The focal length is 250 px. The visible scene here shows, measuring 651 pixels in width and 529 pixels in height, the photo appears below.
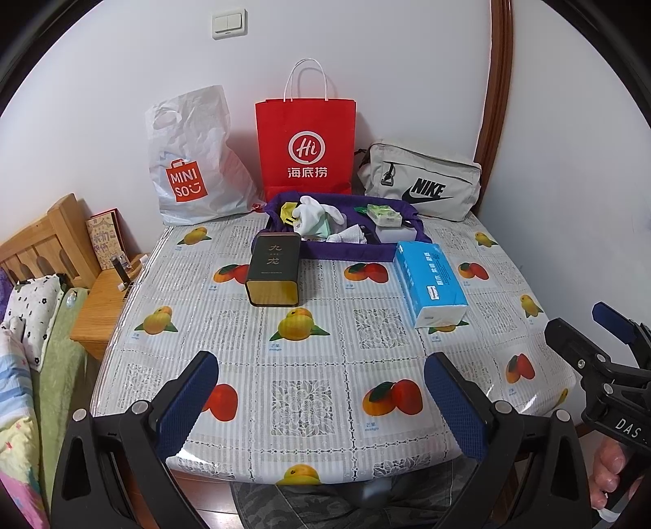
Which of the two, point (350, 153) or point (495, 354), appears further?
point (350, 153)

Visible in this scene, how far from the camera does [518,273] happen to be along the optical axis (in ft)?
1.58

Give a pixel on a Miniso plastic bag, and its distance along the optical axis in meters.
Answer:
[191,171], 0.439 meters

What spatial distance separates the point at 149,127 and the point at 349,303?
21.60 inches

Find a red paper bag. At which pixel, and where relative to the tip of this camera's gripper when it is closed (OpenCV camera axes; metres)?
(305, 151), offset (-0.036, -0.343, 0.397)

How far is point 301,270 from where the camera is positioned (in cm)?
46.1

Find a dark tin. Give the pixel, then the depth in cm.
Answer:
(275, 269), 37.1 cm

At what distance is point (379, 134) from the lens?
0.63 metres

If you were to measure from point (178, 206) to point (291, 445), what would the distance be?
546 mm

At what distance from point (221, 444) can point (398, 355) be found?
0.27 meters

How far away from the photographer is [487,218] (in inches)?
28.90

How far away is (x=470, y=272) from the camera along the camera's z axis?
0.47 metres

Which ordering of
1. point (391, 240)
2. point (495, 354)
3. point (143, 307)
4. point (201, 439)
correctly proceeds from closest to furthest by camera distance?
point (201, 439), point (495, 354), point (143, 307), point (391, 240)

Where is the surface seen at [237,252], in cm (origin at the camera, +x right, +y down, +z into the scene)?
(-17.4, -6.3, 49.5)

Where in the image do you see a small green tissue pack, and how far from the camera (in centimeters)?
[385, 216], 47.8 centimeters

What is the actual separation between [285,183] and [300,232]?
8.25 inches

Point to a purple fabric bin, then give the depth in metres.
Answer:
(350, 250), 0.467 metres

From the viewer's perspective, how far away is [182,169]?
431mm

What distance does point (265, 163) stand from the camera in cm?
55.1

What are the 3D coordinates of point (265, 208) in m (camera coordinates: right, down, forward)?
(-0.129, -0.171, 0.547)

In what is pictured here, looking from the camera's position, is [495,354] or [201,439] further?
[495,354]

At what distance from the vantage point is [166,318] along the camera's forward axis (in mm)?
370

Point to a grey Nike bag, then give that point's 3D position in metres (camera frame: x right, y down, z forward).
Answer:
(419, 183), at (0.253, -0.254, 0.570)
